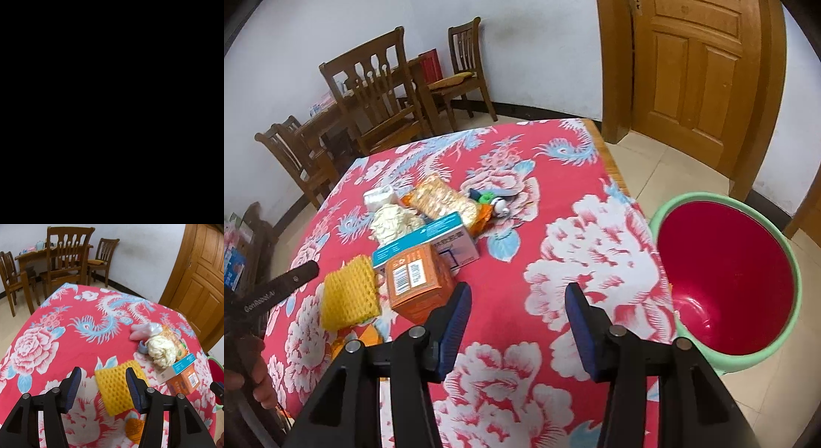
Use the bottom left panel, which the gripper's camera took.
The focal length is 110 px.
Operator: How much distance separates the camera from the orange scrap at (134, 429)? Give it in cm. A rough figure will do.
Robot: The distance from the camera to the orange scrap at (134, 429) is 10 cm.
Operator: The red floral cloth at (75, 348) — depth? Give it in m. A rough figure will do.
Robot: Seen from the camera, the red floral cloth at (75, 348) lies at a depth of 0.19 m.
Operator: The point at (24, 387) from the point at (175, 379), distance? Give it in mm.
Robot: The point at (175, 379) lies at a distance from the point at (24, 387) of about 262 mm.
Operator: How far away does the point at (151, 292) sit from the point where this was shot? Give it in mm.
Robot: The camera is separated from the point at (151, 292) by 1347 mm.
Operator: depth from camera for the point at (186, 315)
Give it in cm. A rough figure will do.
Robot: The point at (186, 315) appears at a camera distance of 128 cm.
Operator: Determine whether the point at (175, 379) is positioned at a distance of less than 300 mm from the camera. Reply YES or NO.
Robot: YES.
